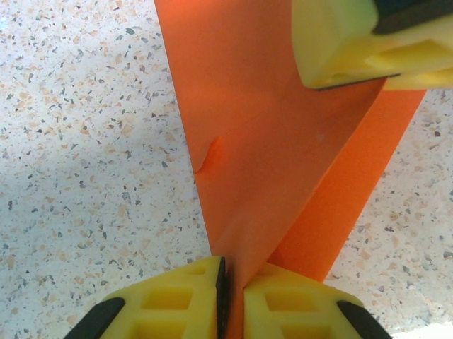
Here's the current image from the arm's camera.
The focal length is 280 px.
Relative to where the hand is now, is the creased bright orange paper sheet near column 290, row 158 left or right? Answer: Right
Along the line the hand is pointing, how far ahead of the fingertips does the creased bright orange paper sheet lie? Answer: 3.3 cm
Report the creased bright orange paper sheet's offset above or below the gripper's aim line in the gripper's frame. Answer: 2.6 cm up
